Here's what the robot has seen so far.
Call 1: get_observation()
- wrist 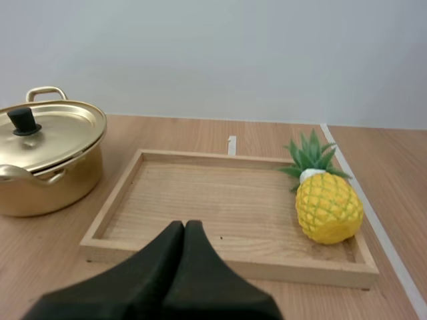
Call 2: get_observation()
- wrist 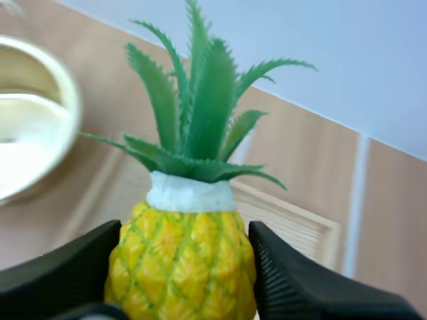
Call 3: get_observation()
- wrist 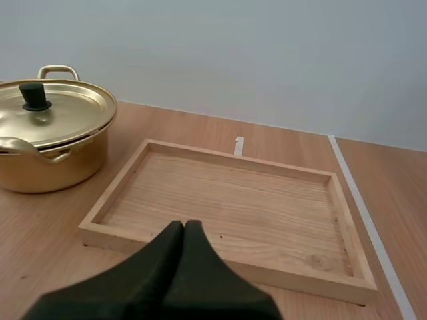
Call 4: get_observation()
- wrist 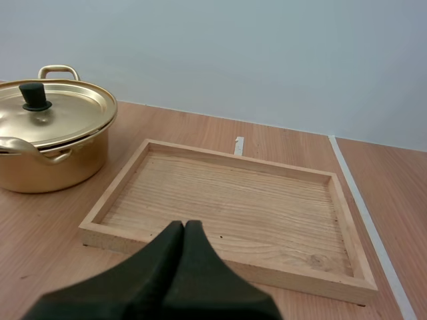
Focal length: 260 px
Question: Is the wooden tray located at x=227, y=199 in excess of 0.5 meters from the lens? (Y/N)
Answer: N

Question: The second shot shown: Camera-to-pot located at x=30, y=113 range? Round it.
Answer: Close to 0.25 meters.

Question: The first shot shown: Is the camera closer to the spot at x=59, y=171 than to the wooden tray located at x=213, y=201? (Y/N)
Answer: Y

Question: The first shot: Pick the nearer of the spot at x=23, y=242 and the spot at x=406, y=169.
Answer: The spot at x=23, y=242 sits closer.

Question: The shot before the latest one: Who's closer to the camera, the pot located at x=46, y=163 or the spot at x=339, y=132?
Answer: The pot located at x=46, y=163 is closer.

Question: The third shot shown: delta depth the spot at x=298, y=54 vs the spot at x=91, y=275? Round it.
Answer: Just about 0.18 meters.

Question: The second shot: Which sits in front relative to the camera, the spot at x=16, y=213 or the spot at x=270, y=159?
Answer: The closer one is the spot at x=16, y=213.

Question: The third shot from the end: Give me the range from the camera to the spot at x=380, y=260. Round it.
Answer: Depth: 0.31 meters.

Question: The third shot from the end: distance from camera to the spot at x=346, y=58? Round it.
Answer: Its depth is about 0.28 meters.

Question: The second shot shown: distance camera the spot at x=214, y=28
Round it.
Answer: Looks like 0.30 meters.

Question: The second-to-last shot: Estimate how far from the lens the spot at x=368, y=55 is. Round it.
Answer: It's 0.39 meters away.

